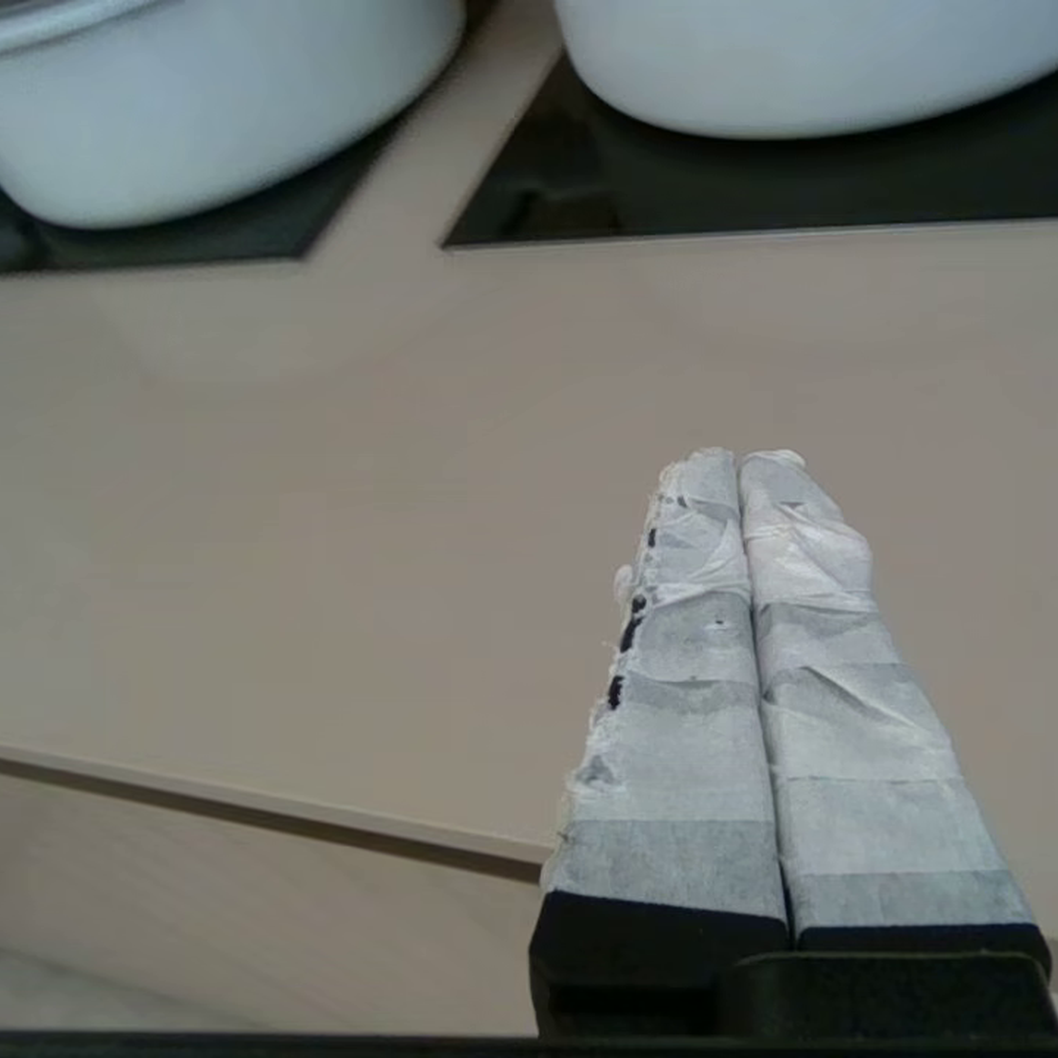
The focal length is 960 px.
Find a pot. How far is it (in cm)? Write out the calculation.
Position in the image: (717, 68)
Edges: (576, 69), (1054, 69)
Apparent size = 1054 − 576 = 478 px
Physical size ≈ 22.7 cm
Depth = focal length × physical size ÷ apparent size = 960 × 22.7 ÷ 478 = 45.6 cm
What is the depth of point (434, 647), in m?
0.315
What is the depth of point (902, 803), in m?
0.078
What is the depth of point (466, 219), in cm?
48.3
